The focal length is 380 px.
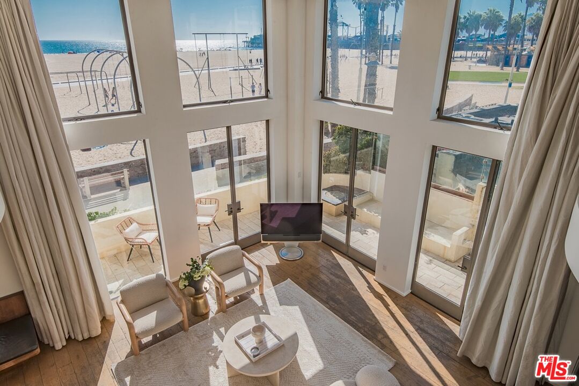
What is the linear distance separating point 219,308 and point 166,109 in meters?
3.07

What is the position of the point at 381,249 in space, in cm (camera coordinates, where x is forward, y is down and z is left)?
(621, 93, -151)

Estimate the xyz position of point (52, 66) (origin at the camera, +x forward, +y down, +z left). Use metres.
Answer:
(4.68, -1.56, 2.91)

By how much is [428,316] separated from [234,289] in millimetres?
2910

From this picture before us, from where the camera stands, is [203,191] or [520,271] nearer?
[520,271]

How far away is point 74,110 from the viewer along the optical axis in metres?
4.96

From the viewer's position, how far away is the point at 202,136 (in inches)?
244

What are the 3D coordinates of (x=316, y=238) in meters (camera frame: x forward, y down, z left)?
(6.90, 0.82, -0.49)

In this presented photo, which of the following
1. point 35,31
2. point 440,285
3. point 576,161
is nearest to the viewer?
point 576,161

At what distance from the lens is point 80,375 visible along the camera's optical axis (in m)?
4.73

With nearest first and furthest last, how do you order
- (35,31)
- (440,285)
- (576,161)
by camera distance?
(576,161)
(35,31)
(440,285)

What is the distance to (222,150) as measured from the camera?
21.5 feet

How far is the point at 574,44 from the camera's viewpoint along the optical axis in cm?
347

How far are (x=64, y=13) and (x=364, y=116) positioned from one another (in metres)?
4.23

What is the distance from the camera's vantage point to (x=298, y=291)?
20.3 ft

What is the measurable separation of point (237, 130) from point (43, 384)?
4.47 m

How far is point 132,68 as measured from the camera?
5.22 metres

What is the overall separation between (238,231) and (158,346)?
2.67 meters

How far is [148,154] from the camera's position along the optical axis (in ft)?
18.5

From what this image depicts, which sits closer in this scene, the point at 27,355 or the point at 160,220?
the point at 27,355

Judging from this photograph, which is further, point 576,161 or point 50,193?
point 50,193

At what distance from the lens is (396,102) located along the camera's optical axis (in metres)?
5.37

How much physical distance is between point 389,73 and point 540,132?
2.38 metres
